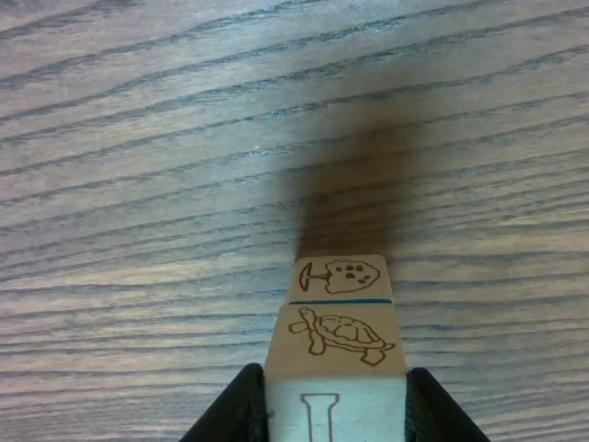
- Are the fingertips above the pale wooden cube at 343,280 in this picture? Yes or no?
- No.
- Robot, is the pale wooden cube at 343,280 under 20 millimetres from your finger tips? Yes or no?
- No.
